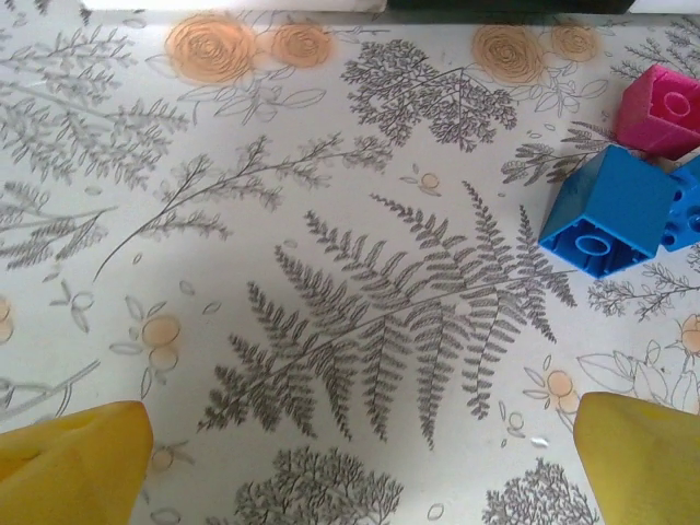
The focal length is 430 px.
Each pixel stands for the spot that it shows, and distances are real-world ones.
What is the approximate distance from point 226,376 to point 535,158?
6.59 inches

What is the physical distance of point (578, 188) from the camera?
0.176 meters

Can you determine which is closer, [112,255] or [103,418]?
[103,418]

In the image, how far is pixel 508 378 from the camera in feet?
0.551

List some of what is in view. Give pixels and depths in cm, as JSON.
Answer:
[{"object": "tablecloth", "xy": [361, 275], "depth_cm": 17.2}, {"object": "loose blue brick", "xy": [607, 213], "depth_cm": 16.0}, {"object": "loose pink brick", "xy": [662, 109], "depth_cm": 19.5}]

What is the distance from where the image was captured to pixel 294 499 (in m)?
0.145

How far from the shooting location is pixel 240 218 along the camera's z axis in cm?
17.2

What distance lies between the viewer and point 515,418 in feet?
0.537

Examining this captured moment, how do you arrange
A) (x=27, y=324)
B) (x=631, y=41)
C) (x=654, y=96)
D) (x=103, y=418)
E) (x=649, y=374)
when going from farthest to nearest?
(x=631, y=41) > (x=654, y=96) > (x=649, y=374) > (x=27, y=324) > (x=103, y=418)

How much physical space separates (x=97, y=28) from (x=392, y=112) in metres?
0.137

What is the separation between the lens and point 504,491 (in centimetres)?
15.5

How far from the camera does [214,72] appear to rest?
0.624ft

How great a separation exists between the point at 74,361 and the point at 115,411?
3.11 inches

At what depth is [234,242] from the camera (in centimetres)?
16.8

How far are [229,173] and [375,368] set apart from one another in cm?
9.9

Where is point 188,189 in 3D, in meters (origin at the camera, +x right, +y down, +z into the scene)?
(-0.067, -0.030, 0.172)

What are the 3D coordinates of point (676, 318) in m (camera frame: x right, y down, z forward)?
(0.143, 0.025, 0.187)

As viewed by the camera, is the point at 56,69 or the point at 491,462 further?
the point at 56,69
